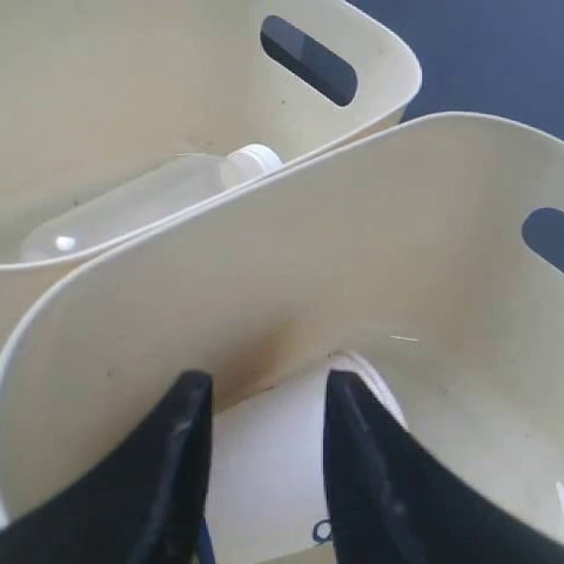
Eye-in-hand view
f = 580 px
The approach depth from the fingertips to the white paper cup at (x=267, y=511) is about 85 millimetres.
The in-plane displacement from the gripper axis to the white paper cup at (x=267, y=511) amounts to 1 millimetre left and 109 millimetres down.
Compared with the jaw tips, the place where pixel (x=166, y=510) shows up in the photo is lower.
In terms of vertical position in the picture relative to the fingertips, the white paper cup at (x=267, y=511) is further down.
